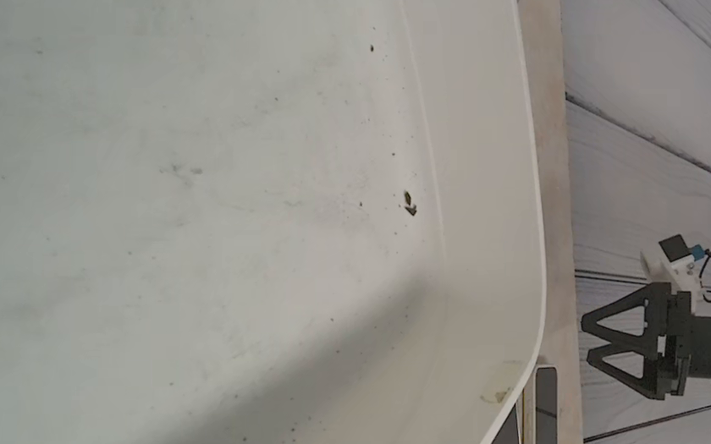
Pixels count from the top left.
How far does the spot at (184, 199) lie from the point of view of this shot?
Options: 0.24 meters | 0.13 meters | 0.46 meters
0.24 meters
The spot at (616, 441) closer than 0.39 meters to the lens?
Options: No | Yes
No
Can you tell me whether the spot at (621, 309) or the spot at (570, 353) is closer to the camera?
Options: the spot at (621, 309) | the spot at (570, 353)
the spot at (621, 309)
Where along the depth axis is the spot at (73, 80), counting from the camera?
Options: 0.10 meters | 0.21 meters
0.21 meters
